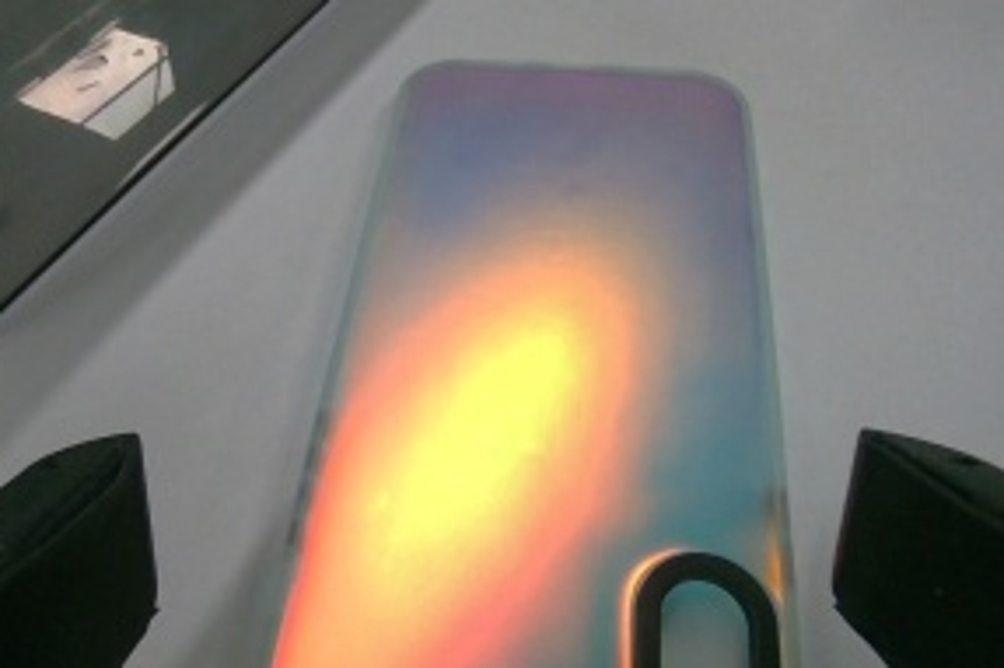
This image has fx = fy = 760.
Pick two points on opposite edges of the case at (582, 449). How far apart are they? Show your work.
True span: about 7.8 cm
Edges: (317, 437), (778, 459)
Span in the image = sqrt((778 - 317)^2 + (459 - 437)^2) = 462 px
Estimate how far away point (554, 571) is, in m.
0.117
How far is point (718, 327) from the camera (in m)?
0.139
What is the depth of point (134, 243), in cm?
15.6
